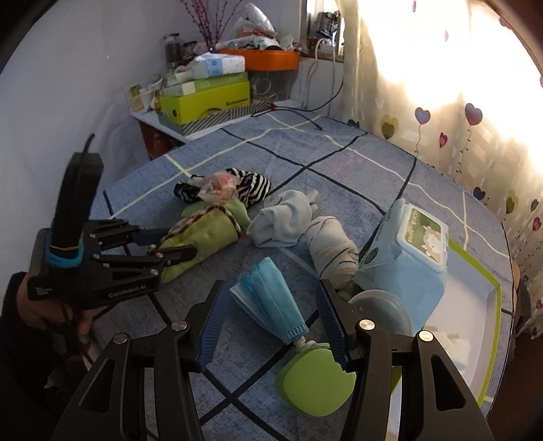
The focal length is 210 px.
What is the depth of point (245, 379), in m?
0.15
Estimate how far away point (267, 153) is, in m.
0.40
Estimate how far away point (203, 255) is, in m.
0.23
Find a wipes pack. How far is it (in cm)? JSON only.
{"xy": [404, 262], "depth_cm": 16.4}
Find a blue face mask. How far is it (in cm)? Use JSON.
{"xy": [263, 293], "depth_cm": 18.4}
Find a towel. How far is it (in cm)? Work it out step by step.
Location: (280, 224)
Edge pixels: (263, 247), (302, 192)
Size in the image = √((302 - 263)² + (247 - 192)²) = 67 px
Actual size ≈ 7.9 cm
Distance = focal length × actual size / size in the image = 210 × 7.9 / 67 = 24.8 cm
